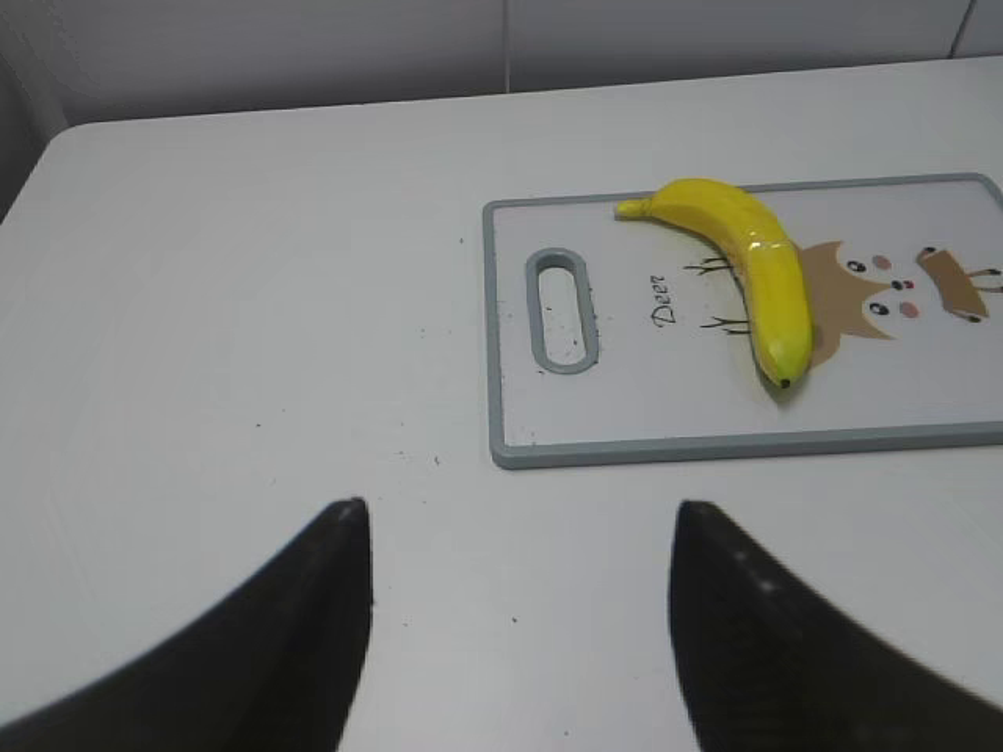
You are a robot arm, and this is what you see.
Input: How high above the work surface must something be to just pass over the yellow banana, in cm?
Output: about 3.9 centimeters
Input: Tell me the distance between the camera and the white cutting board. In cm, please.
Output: about 43.5 centimeters
